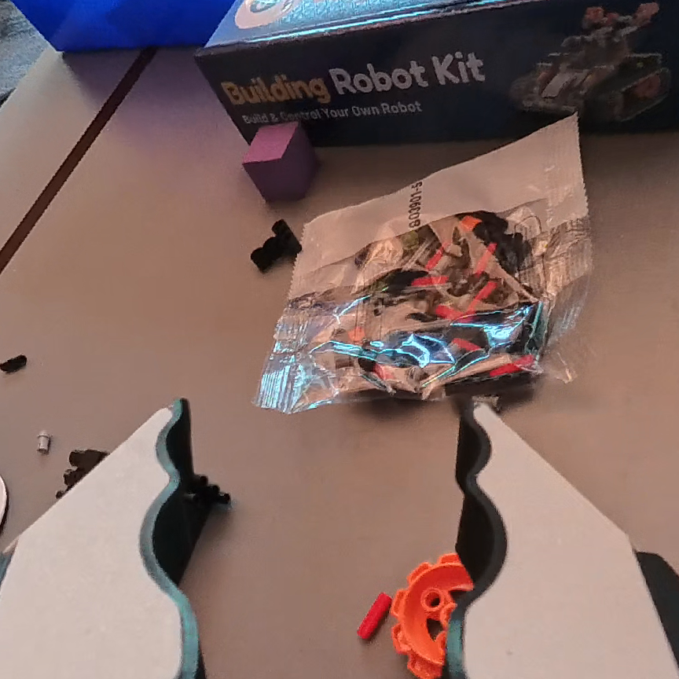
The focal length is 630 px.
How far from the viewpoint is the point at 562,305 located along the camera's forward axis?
22.8cm

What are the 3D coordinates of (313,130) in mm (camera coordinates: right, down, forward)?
(-13, -100, 355)

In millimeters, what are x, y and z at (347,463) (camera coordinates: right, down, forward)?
(3, 49, 235)

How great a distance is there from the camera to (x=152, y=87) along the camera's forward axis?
0.495 meters

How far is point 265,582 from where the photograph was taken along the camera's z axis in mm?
217

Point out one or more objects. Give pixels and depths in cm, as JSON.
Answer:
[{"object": "small red pin", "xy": [373, 615], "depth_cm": 18.9}, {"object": "loose purple cube", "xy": [279, 160], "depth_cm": 32.7}, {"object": "orange gear wheel", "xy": [425, 614], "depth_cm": 18.2}]

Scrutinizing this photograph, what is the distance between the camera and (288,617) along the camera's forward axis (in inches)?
8.07

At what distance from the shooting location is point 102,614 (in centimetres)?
7.4

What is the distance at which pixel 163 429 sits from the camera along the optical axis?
0.119m

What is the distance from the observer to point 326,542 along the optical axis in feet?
0.714

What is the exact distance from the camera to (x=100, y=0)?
0.512 meters
